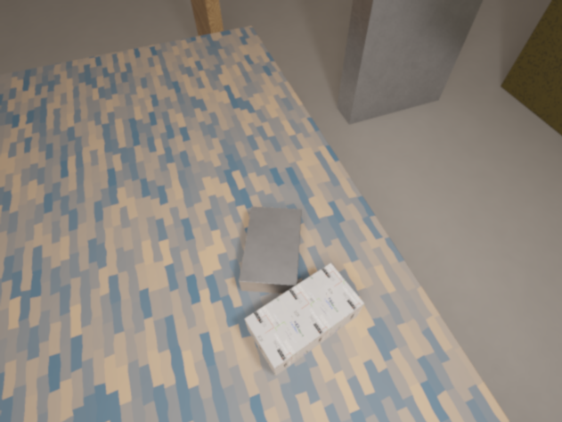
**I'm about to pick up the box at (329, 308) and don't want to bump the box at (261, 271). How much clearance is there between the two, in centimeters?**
0.6 cm.

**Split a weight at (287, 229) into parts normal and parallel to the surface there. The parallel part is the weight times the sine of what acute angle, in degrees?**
0 degrees.

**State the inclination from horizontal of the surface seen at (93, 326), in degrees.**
0 degrees.

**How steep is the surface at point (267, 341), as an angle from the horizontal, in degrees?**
0 degrees.

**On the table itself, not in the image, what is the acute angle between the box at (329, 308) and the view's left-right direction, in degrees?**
33 degrees.

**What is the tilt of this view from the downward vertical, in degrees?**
35 degrees.

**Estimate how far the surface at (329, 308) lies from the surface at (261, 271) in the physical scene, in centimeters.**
12.8 cm.

